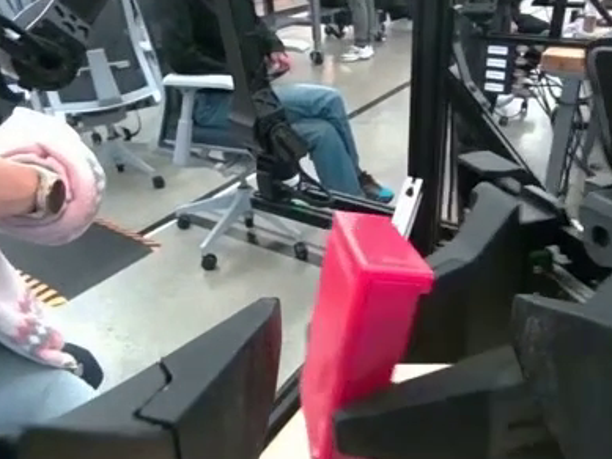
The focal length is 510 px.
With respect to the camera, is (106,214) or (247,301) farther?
(106,214)

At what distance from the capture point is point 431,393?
0.12 metres

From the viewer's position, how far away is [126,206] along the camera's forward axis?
2745 mm

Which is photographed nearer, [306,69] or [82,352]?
[82,352]

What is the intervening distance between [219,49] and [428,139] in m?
1.45

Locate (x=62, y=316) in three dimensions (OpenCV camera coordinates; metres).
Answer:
(-0.897, 0.324, 1.978)

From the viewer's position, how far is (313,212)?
2.426 feet

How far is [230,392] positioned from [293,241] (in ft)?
7.32

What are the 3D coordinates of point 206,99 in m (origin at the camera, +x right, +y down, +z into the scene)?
(-0.348, -0.463, 1.870)

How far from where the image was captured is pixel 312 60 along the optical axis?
4931mm

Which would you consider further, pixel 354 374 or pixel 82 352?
pixel 82 352

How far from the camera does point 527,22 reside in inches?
71.40

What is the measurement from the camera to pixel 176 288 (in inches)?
81.71

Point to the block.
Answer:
(356, 345)

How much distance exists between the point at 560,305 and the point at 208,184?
2.88 meters

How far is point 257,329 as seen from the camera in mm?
89

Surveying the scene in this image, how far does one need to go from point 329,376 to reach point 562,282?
0.09m

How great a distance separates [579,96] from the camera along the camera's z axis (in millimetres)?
1644
